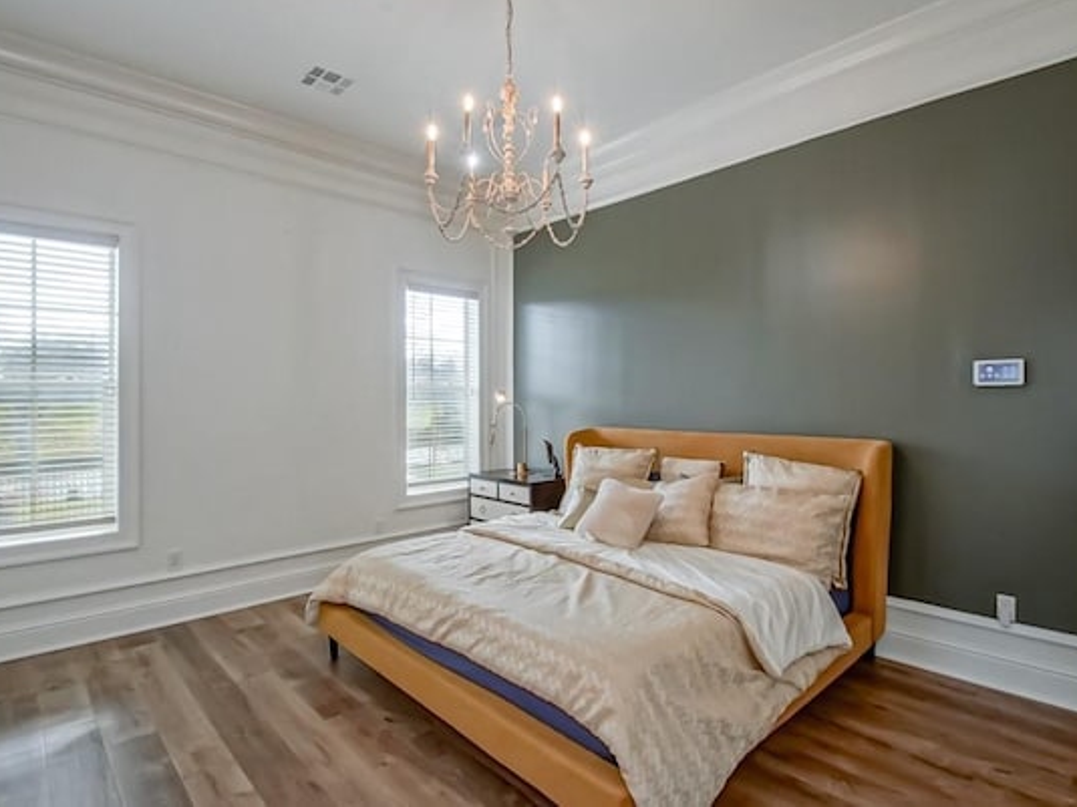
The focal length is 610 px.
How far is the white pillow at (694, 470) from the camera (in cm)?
371.1
